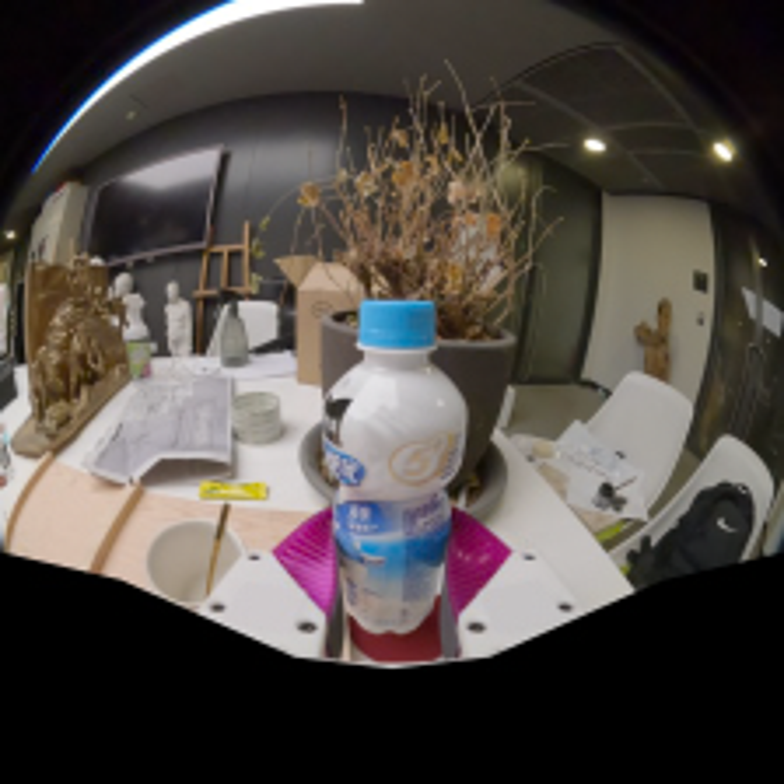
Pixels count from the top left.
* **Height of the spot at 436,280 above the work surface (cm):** 25.3
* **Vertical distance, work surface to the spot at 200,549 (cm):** 5.0
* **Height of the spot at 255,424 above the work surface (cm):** 3.2
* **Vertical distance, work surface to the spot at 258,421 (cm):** 3.6
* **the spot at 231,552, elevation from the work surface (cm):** 6.3
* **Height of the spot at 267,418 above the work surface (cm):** 3.7
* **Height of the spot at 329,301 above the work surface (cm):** 18.5
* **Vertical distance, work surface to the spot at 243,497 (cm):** 0.0
